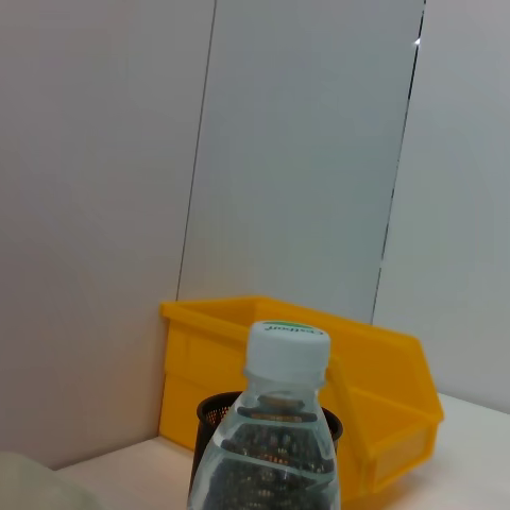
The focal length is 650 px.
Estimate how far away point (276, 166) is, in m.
0.658
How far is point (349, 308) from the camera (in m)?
0.850
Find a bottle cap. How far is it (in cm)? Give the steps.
Pixel: (286, 351)
Edge pixels: (247, 346), (327, 358)
Size in pixels = sqrt((327 - 247)^2 + (358 - 346)^2) = 81 px
Actual size ≈ 3.0 cm
Depth = focal length * actual size / size in pixels = 650 * 3.0 / 81 = 24.1 cm
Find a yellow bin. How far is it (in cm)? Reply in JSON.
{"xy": [380, 392], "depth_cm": 58.4}
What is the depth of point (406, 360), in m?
0.574
